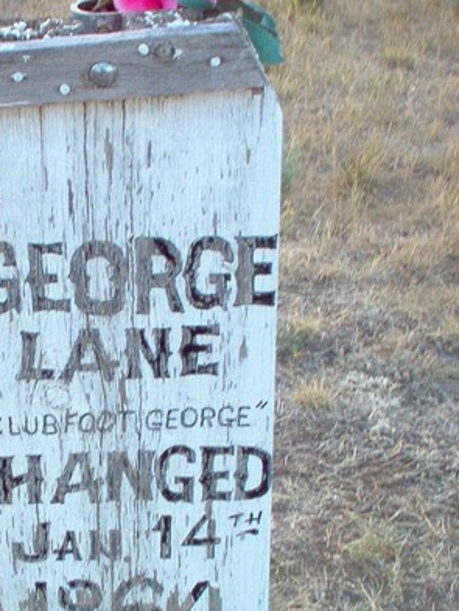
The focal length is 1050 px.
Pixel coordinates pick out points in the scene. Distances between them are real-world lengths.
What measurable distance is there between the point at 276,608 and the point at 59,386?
4.33 ft

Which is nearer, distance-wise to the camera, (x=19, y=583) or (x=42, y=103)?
(x=42, y=103)

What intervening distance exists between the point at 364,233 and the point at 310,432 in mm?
1540

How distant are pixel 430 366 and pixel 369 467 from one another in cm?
64

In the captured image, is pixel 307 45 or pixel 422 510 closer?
pixel 422 510

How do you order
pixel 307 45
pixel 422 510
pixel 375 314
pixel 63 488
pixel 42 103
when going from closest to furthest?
pixel 42 103 < pixel 63 488 < pixel 422 510 < pixel 375 314 < pixel 307 45

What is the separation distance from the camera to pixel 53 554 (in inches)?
64.4

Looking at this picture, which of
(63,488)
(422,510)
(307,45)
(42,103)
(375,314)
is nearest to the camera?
(42,103)

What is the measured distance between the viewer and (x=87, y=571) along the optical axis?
5.44 feet

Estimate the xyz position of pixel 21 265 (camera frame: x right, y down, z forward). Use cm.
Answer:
(-28, -5, 141)

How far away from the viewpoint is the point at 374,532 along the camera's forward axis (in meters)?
2.84

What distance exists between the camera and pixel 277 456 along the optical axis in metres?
3.20

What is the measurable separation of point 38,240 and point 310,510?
68.7 inches

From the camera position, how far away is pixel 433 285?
4.25 m

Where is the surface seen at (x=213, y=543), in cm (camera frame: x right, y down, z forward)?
(-2, 38, 165)

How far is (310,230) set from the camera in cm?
466

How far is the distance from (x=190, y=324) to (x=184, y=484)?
279mm

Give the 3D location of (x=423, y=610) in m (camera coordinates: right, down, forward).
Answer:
(0.49, 0.76, 2.62)

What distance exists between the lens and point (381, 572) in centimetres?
272

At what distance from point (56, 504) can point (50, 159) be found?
1.78 ft

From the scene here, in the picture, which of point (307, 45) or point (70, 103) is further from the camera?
point (307, 45)

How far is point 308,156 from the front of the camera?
17.7ft

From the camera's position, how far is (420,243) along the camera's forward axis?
4.51 metres
